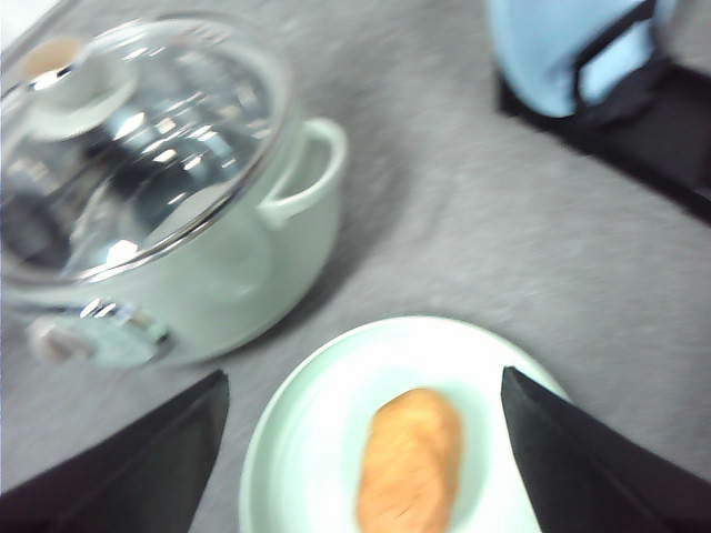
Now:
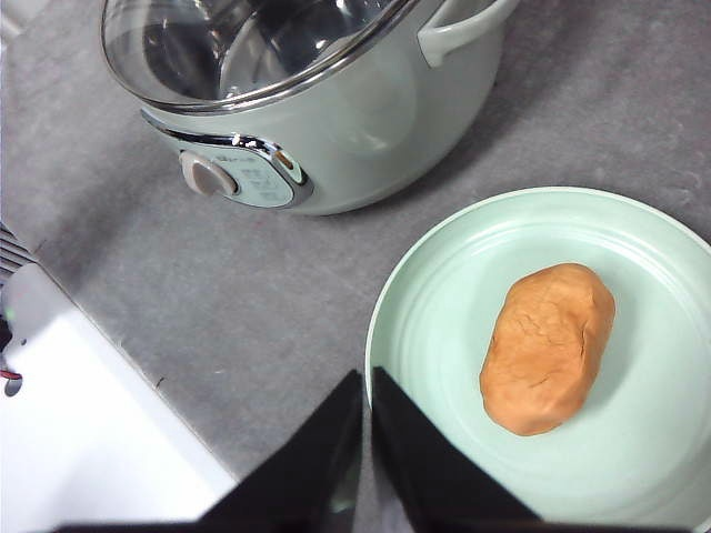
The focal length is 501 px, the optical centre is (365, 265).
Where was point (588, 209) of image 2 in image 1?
[429, 334]
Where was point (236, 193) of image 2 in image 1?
[91, 357]
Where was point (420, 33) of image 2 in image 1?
[261, 206]
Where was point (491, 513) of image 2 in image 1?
on the gripper
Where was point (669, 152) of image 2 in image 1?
[485, 279]
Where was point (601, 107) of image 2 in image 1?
[428, 244]
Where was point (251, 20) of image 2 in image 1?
[104, 185]
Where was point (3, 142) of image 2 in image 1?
out of view
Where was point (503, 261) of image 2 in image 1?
[366, 389]
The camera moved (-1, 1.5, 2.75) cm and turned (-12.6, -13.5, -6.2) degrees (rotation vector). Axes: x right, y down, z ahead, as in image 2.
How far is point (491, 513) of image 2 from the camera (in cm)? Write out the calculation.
Match in image 1: it moves with the camera, so can't triangulate
Depth by eye ≈ 6.8 cm
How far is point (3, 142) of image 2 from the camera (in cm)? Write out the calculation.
Match in image 1: out of view, so can't triangulate
Depth by eye ≈ 57.7 cm
